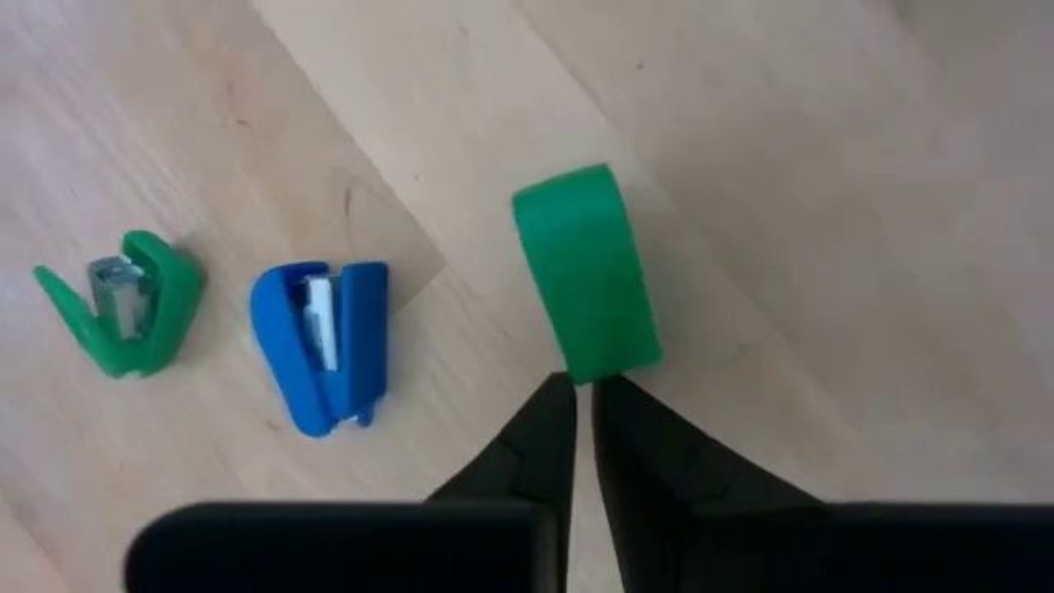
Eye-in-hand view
Please estimate the real-world length of the green tape roll @ [568, 211], taking its longest visible dimension.
around 4 centimetres
Please estimate the real-world length of the small blue stapler @ [317, 312], taking its longest visible dimension.
around 4 centimetres
How far does the camera sit from the small blue stapler @ [317, 312]?
around 12 centimetres
Let's figure out how wide the small blue stapler @ [317, 312] is.
around 3 centimetres
